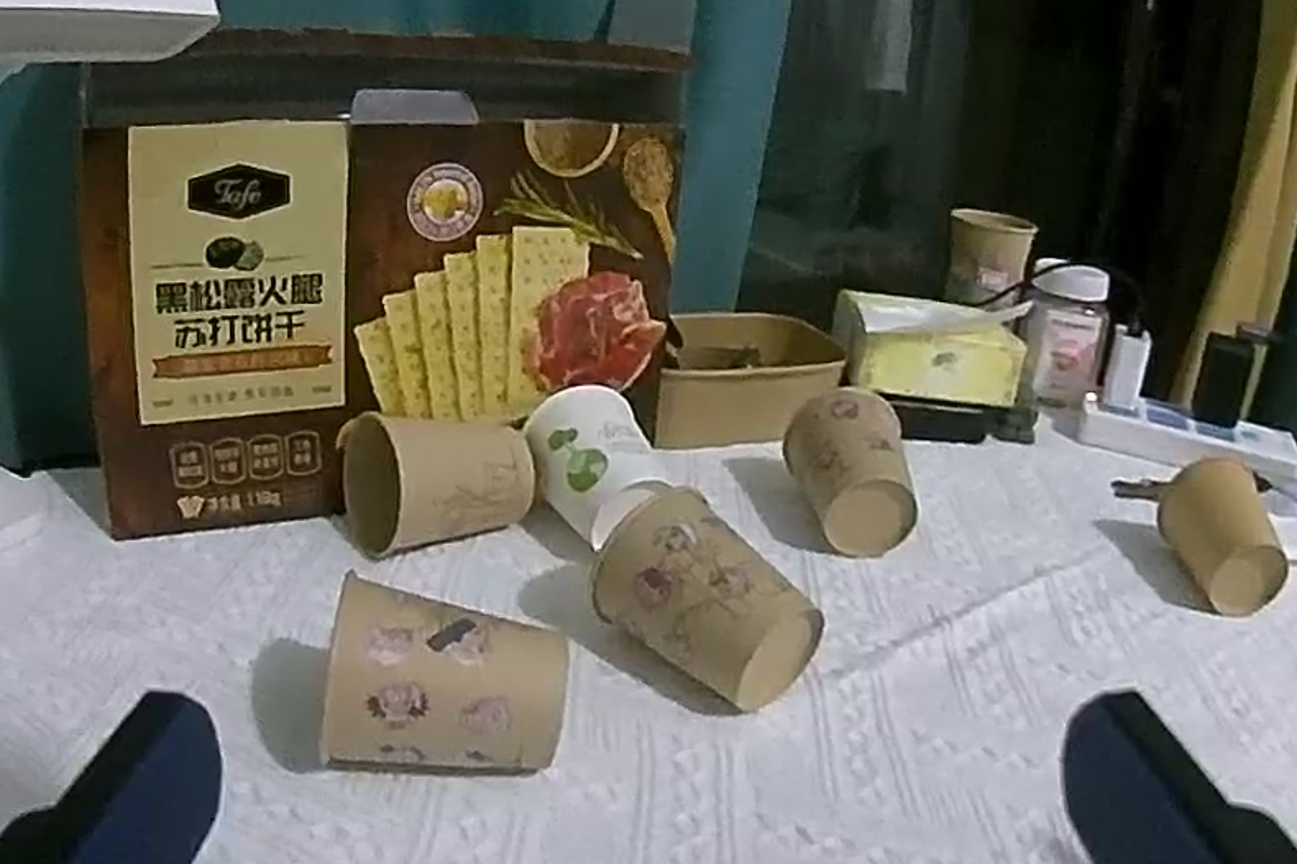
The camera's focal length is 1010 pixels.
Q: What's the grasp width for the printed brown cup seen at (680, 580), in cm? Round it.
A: About 6 centimeters, judging by the image.
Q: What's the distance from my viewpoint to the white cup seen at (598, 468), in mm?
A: 516 millimeters.
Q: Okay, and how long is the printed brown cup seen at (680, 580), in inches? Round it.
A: 4 inches or so.
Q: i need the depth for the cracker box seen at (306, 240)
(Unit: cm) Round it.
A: Approximately 48 centimeters.
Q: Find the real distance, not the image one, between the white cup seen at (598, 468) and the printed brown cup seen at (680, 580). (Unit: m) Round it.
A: Straight line: 0.11 meters.
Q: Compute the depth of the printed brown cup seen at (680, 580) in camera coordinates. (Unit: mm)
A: It's roughly 418 millimeters from the lens.
